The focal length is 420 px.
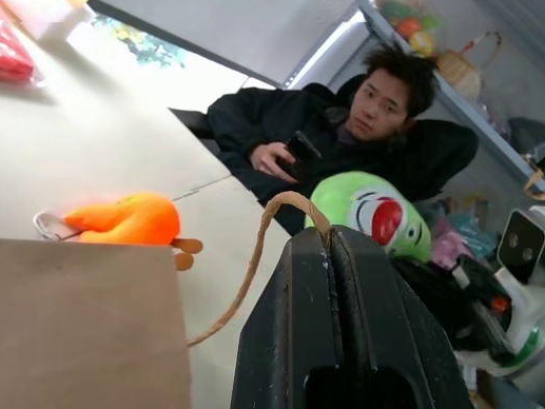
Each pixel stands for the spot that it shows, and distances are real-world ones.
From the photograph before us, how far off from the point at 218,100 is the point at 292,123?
19.7cm

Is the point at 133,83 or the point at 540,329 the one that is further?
the point at 133,83

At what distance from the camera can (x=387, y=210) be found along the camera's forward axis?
24.4 cm

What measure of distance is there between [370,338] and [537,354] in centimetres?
33.4

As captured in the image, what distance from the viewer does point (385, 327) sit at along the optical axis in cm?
6.1

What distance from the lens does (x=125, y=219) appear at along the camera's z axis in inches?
15.08

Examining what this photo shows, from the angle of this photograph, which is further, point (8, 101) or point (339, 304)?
point (8, 101)

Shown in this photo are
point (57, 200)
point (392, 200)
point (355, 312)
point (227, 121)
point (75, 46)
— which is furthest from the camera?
point (227, 121)

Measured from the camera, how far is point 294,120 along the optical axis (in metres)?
1.082

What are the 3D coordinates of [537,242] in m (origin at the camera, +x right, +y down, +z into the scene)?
(0.194, 0.028, 0.296)

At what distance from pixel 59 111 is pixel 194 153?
22.8cm

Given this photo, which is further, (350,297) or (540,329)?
(540,329)

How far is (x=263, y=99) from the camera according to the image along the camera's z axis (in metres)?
1.097

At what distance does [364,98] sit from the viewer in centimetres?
112.0

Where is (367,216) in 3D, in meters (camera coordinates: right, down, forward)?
(0.055, 0.007, 0.238)

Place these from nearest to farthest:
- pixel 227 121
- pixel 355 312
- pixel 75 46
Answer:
pixel 355 312 < pixel 75 46 < pixel 227 121

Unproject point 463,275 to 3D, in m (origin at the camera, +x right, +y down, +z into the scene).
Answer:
(0.130, 0.049, 0.278)

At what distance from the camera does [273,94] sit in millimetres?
1107

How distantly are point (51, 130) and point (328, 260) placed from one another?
0.448 meters

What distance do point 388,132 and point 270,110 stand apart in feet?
1.069

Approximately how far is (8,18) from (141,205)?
353 millimetres

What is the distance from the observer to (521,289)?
0.980ft

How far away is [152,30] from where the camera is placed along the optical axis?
45.26 inches
